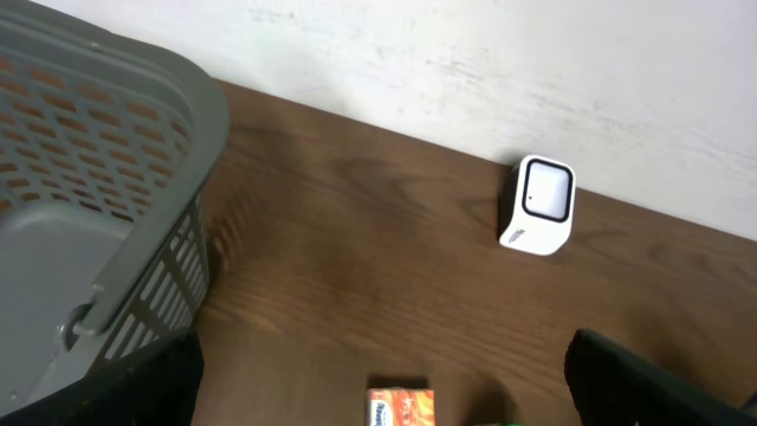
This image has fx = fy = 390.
Operator: What distance lies between the grey plastic lattice basket at x=114, y=116 and the tips of the gripper in m?
Robot: 0.316
Operator: tool tip to the orange box at x=400, y=407, distance please
Give it in m.
Robot: 0.354
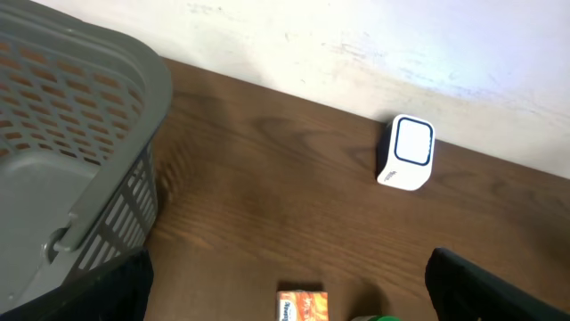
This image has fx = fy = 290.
Operator: What distance lies between the grey plastic lattice basket at x=85, y=88 and the tips of the gripper in m?
Robot: 0.333
Operator: tool tip to the orange box at x=301, y=306, distance please
Give it in m.
Robot: 0.352
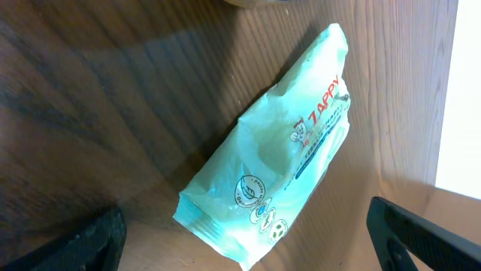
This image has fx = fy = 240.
Operator: What distance lies between the pale green pouch at x=244, y=196 and the tips of the gripper in m?
Robot: 0.017
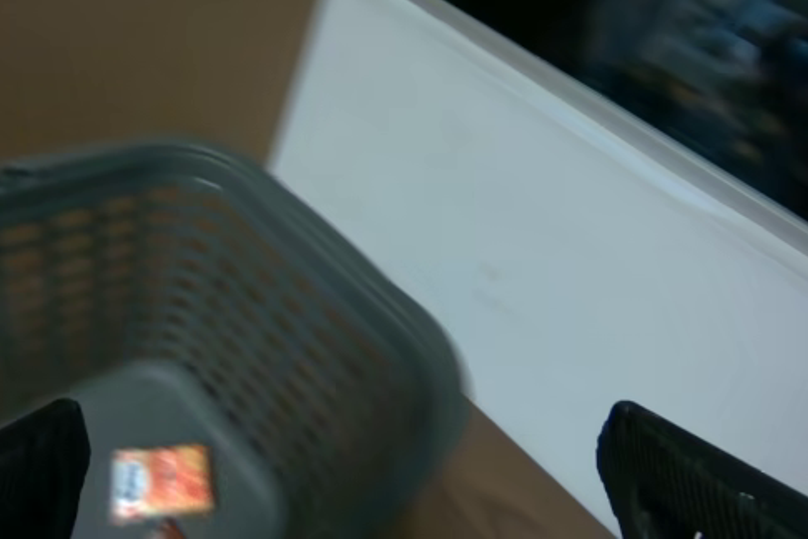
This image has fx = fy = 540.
Operator: What distance lies between the grey plastic lattice basket at x=123, y=278 and the tips of the gripper in m?
Robot: 0.397
